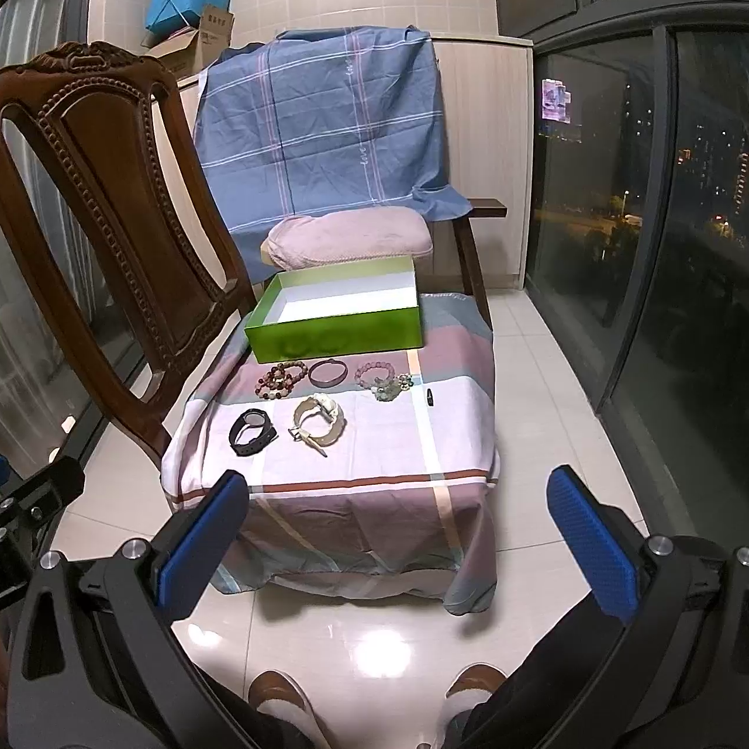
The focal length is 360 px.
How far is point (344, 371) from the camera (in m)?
0.523
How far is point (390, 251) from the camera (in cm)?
70.7
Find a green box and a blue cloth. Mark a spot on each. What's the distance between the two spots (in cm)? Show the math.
Green box: at (282, 325), depth ~ 51.8 cm
Blue cloth: at (331, 119), depth ~ 103.9 cm
Offset across the image ~ 82.1 cm
Depth offset = 103.9 - 51.8 = 52.1 cm
Total distance = sqrt(offset across the image**2 + depth offset**2) = sqrt(82.1**2 + 52.1**2) = 97.2 cm
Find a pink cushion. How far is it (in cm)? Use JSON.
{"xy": [390, 230], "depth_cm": 78.2}
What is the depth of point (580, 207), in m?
0.962
